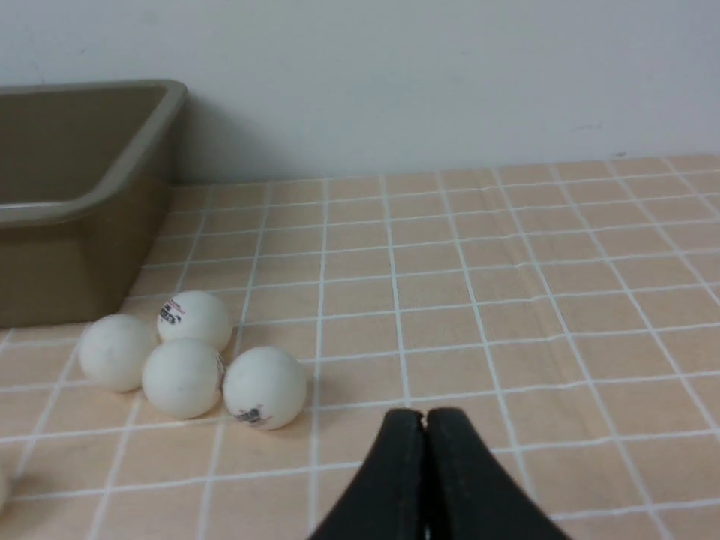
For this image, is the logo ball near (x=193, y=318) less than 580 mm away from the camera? Yep.
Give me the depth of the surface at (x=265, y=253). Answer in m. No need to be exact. 0.49 m.
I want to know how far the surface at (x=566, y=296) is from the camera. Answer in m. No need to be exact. 0.41 m.
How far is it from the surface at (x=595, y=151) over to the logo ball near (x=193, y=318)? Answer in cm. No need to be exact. 38 cm.
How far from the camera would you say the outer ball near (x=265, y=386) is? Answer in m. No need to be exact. 0.32 m.
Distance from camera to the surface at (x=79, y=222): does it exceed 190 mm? Yep.
